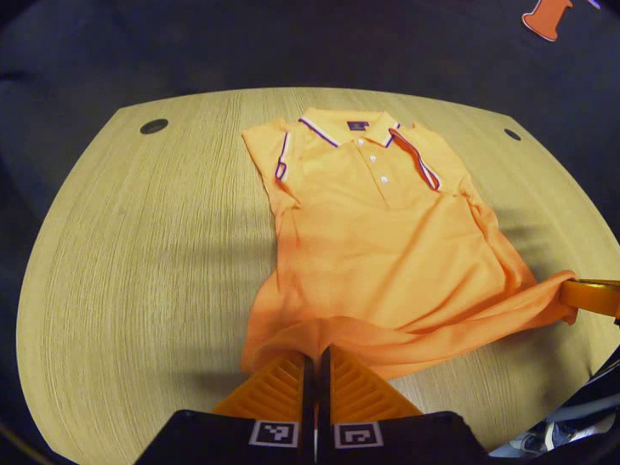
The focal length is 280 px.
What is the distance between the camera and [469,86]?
548 mm

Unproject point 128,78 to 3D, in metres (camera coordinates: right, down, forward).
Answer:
(-0.391, -0.376, 0.394)

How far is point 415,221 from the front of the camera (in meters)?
0.29

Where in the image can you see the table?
[145,264]

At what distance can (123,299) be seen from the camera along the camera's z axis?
8.17 inches

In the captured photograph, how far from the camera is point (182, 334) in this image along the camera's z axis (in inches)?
7.75

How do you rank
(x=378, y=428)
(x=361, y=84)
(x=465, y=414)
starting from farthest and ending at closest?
1. (x=361, y=84)
2. (x=465, y=414)
3. (x=378, y=428)

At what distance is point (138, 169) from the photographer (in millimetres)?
322

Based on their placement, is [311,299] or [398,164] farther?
[398,164]

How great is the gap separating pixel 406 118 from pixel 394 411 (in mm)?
539

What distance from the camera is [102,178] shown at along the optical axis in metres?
0.31

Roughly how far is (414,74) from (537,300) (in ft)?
2.01

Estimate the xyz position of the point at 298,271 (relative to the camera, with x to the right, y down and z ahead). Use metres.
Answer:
(-0.010, 0.039, 0.239)

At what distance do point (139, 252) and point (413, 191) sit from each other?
32.7cm

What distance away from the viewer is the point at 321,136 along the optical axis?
383mm

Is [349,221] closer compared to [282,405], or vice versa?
[282,405]

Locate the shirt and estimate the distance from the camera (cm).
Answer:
[383, 240], 27.0 cm

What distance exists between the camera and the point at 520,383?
6.61 inches

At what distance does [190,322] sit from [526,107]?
38.54 inches
